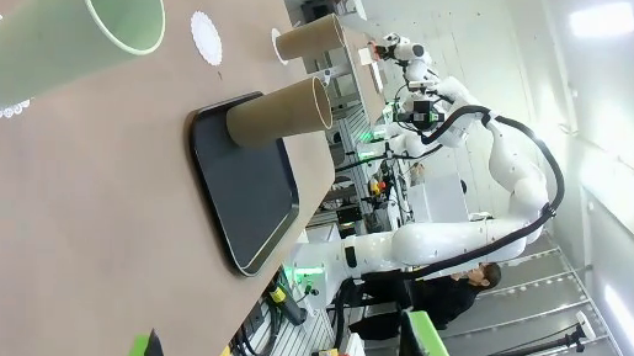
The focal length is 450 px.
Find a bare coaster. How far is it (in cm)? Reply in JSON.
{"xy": [207, 37], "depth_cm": 71.8}
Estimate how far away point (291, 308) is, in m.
1.04
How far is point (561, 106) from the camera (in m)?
3.75
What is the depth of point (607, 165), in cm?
306.5
